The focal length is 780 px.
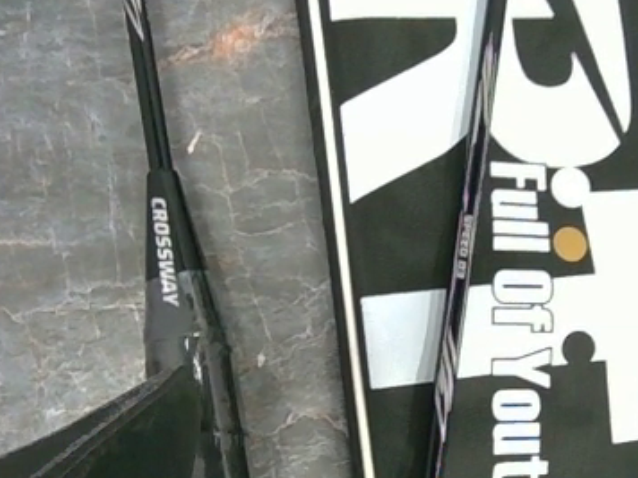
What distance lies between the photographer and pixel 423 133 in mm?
245

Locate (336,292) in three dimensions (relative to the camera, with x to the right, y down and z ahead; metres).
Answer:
(0.006, 0.017, 0.239)

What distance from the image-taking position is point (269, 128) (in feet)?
0.844

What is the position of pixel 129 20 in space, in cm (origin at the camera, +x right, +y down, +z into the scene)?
(-5.4, -6.4, 24.2)

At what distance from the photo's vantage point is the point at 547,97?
9.89 inches

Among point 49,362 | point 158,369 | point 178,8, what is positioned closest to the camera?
point 158,369

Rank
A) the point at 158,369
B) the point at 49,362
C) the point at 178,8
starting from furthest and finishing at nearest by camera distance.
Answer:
the point at 178,8 > the point at 49,362 > the point at 158,369

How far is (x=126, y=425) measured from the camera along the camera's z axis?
0.119m

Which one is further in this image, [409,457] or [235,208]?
[235,208]

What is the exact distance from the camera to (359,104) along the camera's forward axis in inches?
9.68

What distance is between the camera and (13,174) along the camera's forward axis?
251 mm

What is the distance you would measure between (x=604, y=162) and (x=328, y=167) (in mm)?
91

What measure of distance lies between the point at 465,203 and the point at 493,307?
0.109ft

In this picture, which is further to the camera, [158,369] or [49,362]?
[49,362]

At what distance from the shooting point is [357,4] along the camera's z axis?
0.826 ft

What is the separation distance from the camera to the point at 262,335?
0.246m

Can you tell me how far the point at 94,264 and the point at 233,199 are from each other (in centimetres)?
4.6

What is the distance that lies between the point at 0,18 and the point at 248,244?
102 mm

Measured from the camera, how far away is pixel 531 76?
25.2 centimetres

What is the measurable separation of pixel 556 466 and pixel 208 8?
0.604ft

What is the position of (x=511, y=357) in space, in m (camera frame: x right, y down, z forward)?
(0.060, 0.037, 0.233)

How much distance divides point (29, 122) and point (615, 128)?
7.33 inches

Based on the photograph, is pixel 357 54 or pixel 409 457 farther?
pixel 357 54
